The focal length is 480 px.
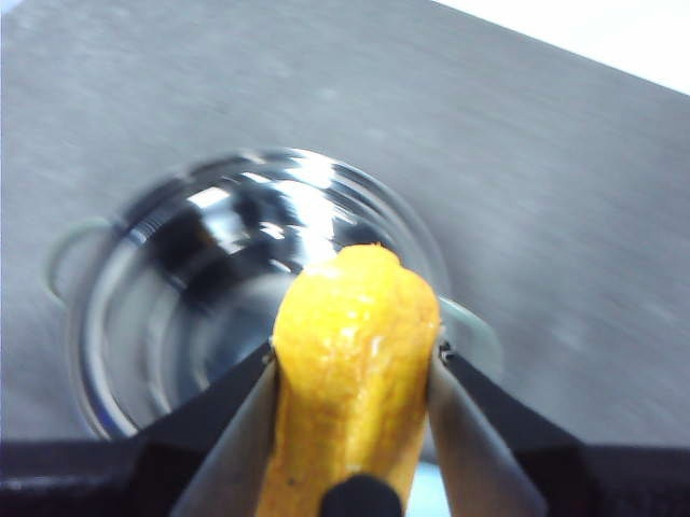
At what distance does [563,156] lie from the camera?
51.8cm

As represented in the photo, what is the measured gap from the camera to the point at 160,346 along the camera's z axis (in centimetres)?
35.7

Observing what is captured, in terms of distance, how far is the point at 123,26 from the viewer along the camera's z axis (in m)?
0.606

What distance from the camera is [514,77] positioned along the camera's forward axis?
1.862ft

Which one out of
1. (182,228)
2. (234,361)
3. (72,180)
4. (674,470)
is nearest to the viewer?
(674,470)

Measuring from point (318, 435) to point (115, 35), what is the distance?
2.132 ft

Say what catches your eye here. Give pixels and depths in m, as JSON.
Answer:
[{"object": "open steamer", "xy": [260, 292], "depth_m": 0.416}, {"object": "corn", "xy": [355, 367], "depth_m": 0.104}]

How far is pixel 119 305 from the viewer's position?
0.322m

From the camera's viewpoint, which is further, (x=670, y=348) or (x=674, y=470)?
(x=670, y=348)

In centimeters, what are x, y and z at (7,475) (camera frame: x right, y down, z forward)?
(-3.8, 2.4, 5.2)

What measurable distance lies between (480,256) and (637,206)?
0.173 m

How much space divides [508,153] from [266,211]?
287mm

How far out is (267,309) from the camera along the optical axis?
41.3cm

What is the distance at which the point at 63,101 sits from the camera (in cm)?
55.1

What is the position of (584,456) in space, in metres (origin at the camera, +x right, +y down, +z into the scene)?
(0.028, 0.025, 0.060)

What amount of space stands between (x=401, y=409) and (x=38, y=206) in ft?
1.668

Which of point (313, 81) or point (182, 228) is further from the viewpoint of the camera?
point (313, 81)

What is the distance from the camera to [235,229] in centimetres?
37.6
